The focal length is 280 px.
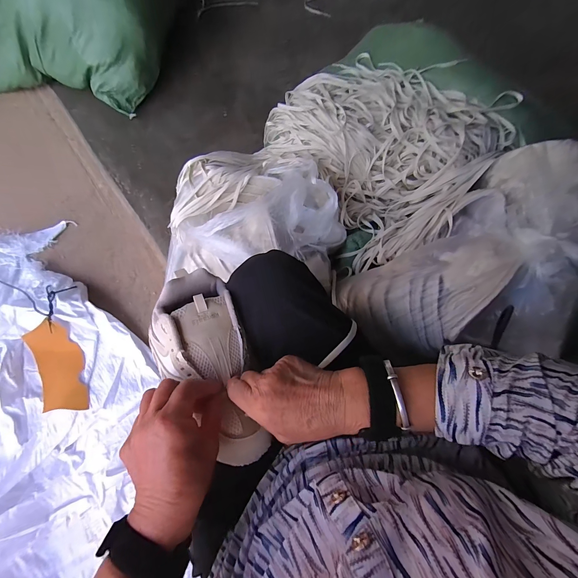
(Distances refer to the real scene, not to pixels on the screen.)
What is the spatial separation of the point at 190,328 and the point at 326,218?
1.223 ft

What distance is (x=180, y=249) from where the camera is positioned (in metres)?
0.67

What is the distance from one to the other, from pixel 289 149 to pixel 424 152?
0.965 ft

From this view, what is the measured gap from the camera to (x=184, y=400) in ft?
0.86

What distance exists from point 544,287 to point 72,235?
114.7 centimetres

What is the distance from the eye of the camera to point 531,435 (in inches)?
8.31

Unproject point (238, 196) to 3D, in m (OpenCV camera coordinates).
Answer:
(-0.111, -0.206, 0.623)

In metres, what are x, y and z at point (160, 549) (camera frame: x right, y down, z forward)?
(-0.097, 0.198, 0.213)

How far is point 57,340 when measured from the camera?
2.321 ft

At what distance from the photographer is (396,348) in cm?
49.0

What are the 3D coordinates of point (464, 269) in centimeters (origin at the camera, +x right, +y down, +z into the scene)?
(27.4, -3.0, 43.8)

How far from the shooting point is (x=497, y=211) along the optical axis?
0.48 metres

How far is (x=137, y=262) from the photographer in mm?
835

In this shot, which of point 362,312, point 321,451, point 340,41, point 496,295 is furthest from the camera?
point 340,41

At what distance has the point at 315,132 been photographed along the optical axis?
595mm

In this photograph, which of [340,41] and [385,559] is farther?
[340,41]

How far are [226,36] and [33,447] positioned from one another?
1.31m

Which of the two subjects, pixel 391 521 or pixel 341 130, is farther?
pixel 341 130

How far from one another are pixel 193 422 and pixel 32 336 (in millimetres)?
703

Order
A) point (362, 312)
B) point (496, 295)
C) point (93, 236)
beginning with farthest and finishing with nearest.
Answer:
point (93, 236) > point (362, 312) > point (496, 295)

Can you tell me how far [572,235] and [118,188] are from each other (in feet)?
3.63

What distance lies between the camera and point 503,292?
0.42 metres

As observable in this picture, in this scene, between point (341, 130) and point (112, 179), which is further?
point (112, 179)
